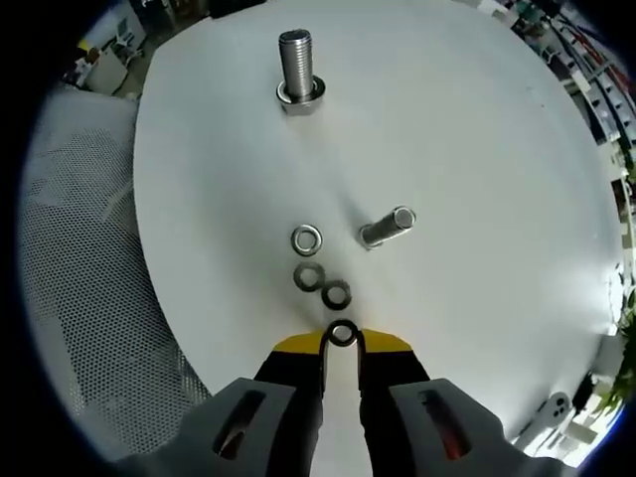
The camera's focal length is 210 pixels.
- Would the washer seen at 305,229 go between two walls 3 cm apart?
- yes
